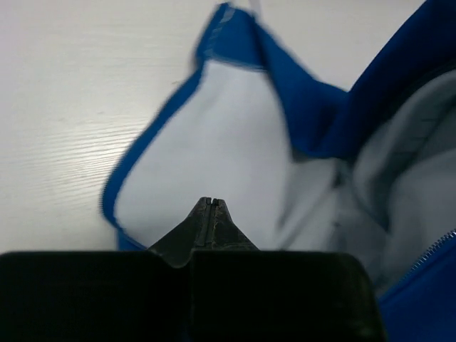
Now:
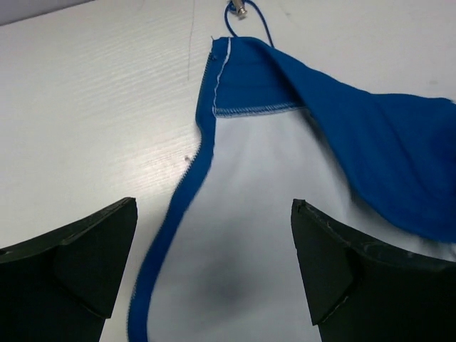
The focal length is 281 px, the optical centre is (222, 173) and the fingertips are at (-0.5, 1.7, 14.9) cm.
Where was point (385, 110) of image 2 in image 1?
[319, 92]
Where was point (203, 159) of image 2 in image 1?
[191, 85]
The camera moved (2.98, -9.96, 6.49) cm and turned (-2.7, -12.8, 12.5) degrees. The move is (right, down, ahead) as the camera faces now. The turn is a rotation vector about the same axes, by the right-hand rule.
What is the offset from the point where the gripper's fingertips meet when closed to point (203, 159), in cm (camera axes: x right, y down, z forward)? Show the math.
In image 1: (191, 85)
Lens distortion: small
Corrected for the turn = (191, 85) rotated by (2.7, 12.8, -12.5) degrees = (234, 73)
Parallax in y = 73 - 159 = -86 px
Pixels from centre = 73 - 173 = -100 px
Depth = (focal length · move down - pixels from centre · move ahead) / parallax = (281 · (-9.96) - (-100) · 6.49) / (-86) = (-2798.76 - (-649)) / (-86) = -2149.76 / (-86) = 25.0 cm
Right of the camera = (x - centre x) · depth / focal length = (203 - 222) · 25.0 / 281 = -1.7 cm
Down from the camera = (y - centre y) · depth / focal length = (159 - 173) · 25.0 / 281 = -1.2 cm
Offset = (right, down, depth) - fingertips = (-1.7, -1.2, 25.0) - (-0.5, 1.7, 14.9) = (-1.2, -2.9, 10.1) cm
If I closed now, would that point be between the fingertips? no
